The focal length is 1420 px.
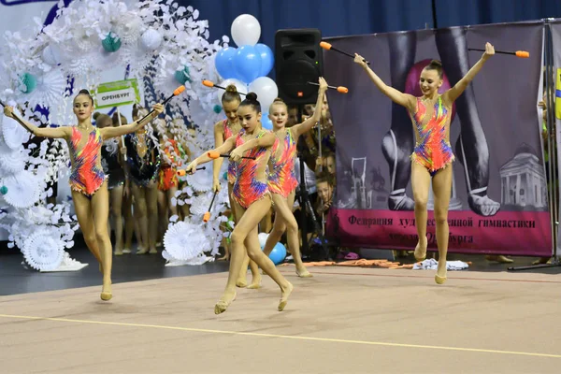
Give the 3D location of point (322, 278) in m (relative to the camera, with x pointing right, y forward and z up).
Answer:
(0.37, 12.70, -0.81)

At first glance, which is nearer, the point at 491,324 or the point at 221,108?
the point at 491,324

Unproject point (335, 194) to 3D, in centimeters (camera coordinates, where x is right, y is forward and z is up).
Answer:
(58, 1517, -7)

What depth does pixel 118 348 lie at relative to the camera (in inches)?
310

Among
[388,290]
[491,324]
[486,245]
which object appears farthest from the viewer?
[486,245]

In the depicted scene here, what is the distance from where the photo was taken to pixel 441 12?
19.1 meters

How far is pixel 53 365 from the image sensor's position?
7.27 metres

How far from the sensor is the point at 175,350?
770cm

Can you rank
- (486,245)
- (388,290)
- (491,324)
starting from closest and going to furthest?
(491,324) < (388,290) < (486,245)

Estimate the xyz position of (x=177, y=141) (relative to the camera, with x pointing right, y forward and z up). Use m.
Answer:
(-1.17, 16.06, 0.51)

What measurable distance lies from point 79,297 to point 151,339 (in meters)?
3.32

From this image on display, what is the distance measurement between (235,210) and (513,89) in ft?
12.6

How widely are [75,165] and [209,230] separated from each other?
443 cm

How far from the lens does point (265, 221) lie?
14.9 m

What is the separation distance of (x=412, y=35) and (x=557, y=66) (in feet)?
5.94

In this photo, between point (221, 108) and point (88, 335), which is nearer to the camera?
point (88, 335)

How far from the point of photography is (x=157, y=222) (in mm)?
18229

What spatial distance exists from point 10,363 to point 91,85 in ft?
27.3

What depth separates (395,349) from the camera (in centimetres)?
741

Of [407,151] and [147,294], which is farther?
[407,151]

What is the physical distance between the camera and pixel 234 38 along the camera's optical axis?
15.1m

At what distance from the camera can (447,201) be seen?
11.4 meters

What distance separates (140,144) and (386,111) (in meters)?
3.56
